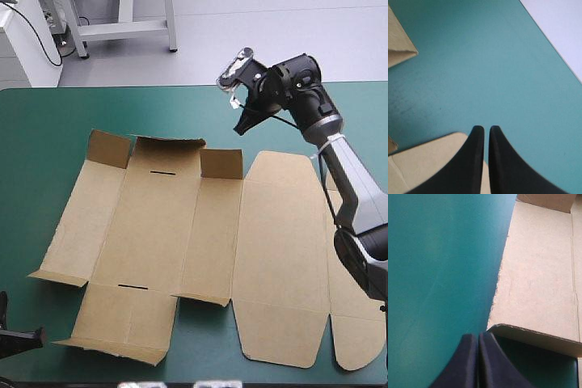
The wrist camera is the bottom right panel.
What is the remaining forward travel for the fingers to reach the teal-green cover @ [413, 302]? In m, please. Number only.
0.224
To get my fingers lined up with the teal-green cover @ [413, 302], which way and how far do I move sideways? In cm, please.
8.2 to the left
